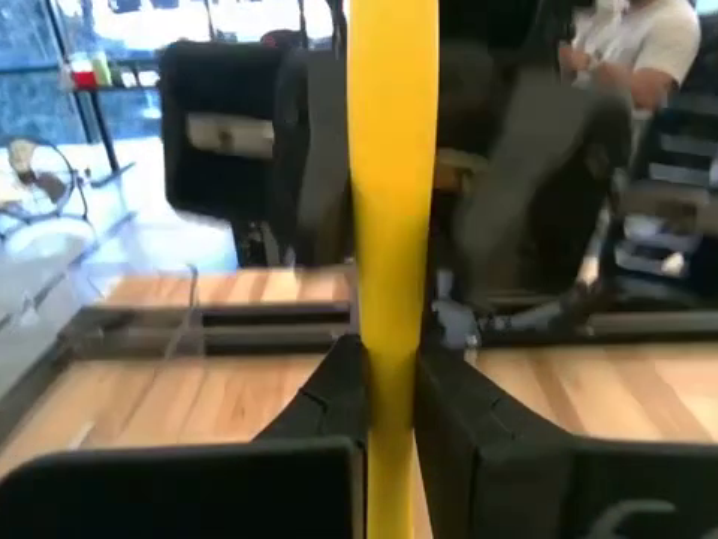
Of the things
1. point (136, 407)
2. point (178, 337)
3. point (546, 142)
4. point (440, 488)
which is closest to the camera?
point (440, 488)

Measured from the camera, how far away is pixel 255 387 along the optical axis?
45.0 centimetres

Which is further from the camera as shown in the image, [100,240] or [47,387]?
[100,240]

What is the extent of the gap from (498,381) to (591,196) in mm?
336

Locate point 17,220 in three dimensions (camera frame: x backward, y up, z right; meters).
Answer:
(-3.121, 0.322, -2.260)

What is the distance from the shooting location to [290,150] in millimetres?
141

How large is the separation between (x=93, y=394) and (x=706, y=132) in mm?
495

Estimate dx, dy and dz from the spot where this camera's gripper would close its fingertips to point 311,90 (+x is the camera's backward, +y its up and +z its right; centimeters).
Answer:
(-1.5, 6.6, -2.0)

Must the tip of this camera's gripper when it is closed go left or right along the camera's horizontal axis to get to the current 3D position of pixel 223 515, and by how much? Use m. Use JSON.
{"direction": "left", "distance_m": 0.018}

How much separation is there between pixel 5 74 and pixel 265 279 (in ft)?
14.540

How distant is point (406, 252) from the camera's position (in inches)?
3.73

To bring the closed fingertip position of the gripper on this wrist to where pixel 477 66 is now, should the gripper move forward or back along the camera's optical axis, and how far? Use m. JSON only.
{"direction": "forward", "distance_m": 0.037}

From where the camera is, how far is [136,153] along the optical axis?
406.6 centimetres

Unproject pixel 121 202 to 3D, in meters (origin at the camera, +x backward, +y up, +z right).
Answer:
(-3.466, 0.484, -1.724)

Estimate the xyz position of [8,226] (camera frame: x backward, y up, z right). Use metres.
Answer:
(-3.145, 0.285, -2.340)

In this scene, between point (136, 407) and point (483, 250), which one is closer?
point (483, 250)

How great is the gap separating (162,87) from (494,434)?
0.493 ft

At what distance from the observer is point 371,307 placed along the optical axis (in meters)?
0.098

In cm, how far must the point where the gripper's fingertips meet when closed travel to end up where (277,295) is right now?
48.0

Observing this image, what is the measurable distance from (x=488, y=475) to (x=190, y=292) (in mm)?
563

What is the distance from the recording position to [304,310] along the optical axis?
0.528 meters

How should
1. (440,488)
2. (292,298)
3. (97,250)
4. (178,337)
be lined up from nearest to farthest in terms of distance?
(440,488) < (178,337) < (292,298) < (97,250)

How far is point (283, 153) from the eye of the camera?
5.67 inches

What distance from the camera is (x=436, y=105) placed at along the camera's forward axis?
0.296ft

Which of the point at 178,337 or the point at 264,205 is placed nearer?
the point at 264,205

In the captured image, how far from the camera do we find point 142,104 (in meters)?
3.933

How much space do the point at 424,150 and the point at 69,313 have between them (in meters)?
0.572
